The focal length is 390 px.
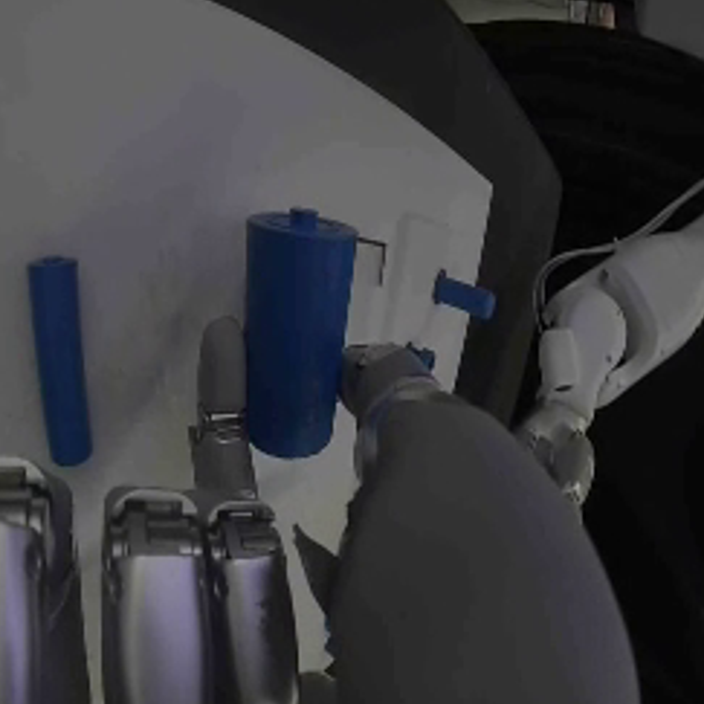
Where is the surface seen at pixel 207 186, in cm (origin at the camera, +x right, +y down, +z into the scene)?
(-5.2, -5.1, 13.6)

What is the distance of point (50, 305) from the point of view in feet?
0.287

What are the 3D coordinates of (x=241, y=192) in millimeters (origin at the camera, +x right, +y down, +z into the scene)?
(-42, -52, 149)

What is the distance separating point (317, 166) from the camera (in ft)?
0.585

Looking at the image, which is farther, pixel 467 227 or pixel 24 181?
pixel 467 227

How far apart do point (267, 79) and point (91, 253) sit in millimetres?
90

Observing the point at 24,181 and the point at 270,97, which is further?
the point at 270,97

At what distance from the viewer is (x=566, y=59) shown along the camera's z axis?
1.247 metres

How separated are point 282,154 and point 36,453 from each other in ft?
0.437

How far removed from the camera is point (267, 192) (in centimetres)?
15.9

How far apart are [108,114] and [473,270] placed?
318mm

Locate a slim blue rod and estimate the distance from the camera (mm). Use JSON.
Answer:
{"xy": [59, 357], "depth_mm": 91}

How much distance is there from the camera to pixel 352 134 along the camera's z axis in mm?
193

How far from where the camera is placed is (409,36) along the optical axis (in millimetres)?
221

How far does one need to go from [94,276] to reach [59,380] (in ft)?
0.101

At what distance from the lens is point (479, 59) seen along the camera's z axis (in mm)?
302

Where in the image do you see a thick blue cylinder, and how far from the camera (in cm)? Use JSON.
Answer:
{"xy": [296, 331], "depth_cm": 11.6}

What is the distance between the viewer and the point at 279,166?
161 mm

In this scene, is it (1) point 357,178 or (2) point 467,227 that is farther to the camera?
(2) point 467,227
